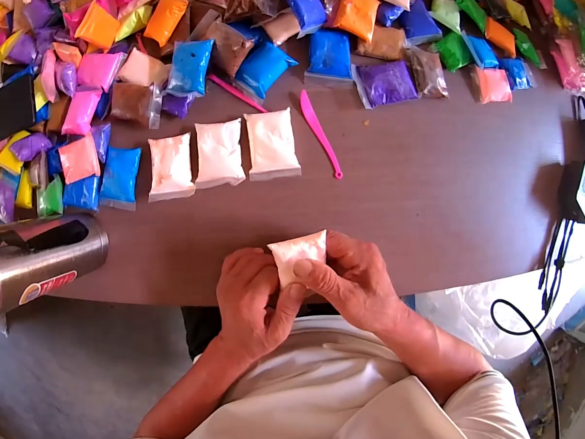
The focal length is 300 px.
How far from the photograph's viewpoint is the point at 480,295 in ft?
1.89

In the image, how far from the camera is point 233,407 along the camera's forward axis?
28.4cm

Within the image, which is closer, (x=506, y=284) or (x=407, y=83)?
(x=407, y=83)

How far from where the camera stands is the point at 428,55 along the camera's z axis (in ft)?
0.98

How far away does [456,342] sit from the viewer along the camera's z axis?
297mm

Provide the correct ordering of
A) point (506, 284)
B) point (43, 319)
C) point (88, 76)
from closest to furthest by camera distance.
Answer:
point (88, 76)
point (506, 284)
point (43, 319)

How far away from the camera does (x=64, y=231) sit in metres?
0.23

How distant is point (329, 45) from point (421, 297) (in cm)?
51.7

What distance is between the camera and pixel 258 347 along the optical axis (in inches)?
10.96

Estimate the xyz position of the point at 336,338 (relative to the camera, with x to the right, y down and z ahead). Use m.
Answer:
(0.060, 0.153, 0.363)

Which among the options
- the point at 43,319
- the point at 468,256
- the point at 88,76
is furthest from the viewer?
the point at 43,319

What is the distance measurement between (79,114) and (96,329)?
112.1cm

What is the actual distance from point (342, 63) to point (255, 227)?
211 mm

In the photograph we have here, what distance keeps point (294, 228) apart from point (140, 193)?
0.596 ft

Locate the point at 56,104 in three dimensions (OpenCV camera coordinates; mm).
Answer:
(-305, -154, 276)

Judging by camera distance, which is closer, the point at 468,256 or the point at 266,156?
the point at 266,156

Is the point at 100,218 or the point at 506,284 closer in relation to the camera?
the point at 100,218

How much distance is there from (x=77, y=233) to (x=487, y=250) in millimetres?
503

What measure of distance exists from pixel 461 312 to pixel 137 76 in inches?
25.87

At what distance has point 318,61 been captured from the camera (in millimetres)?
300

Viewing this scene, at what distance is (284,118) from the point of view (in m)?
0.30

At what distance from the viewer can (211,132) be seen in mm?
298

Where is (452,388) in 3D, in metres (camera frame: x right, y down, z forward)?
(0.218, 0.218, 0.304)
